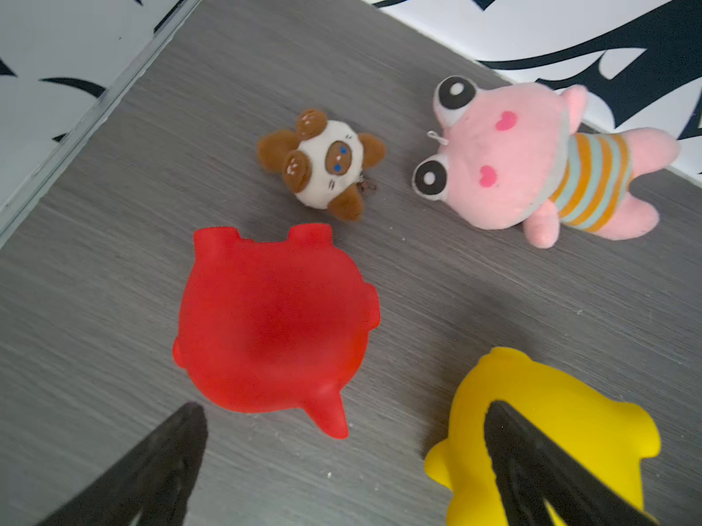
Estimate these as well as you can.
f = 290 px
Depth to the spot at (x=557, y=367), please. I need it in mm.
I'd estimate 280 mm.
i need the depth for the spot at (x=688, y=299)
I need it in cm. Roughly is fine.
That's 33 cm.
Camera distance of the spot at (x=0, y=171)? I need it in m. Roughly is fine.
It's about 0.25 m away.
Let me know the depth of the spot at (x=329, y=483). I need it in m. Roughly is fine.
Looks like 0.22 m.
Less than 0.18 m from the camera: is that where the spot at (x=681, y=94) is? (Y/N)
N
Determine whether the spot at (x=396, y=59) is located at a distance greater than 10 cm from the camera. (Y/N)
Y
